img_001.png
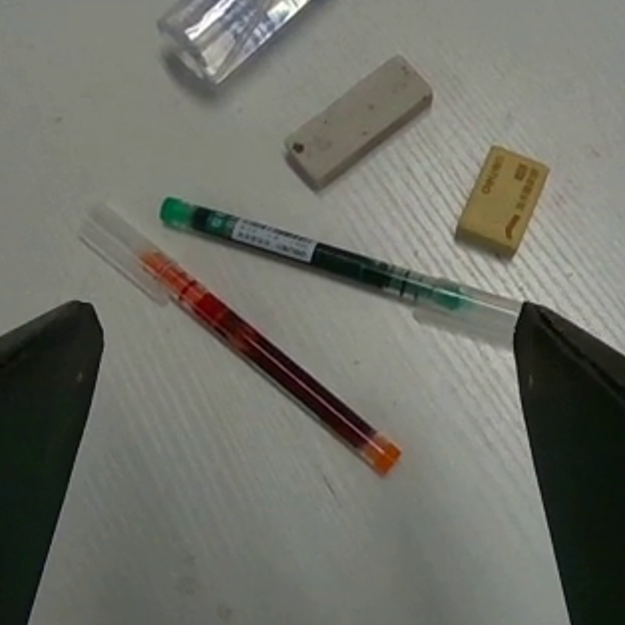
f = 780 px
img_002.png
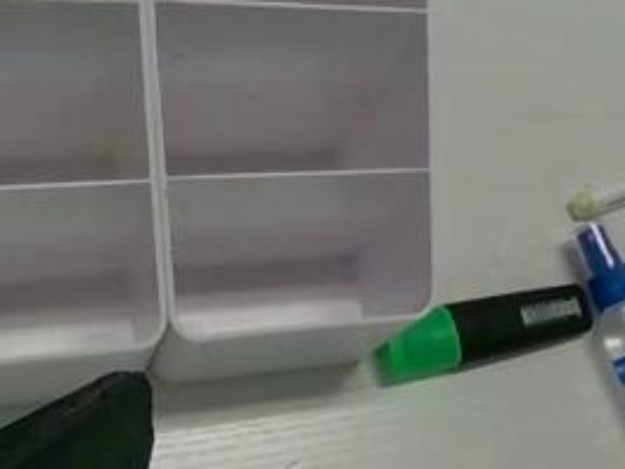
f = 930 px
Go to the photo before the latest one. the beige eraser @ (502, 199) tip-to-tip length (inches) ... 1.4
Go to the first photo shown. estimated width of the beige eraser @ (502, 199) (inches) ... 0.9
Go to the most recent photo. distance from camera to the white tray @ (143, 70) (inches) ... 11.2
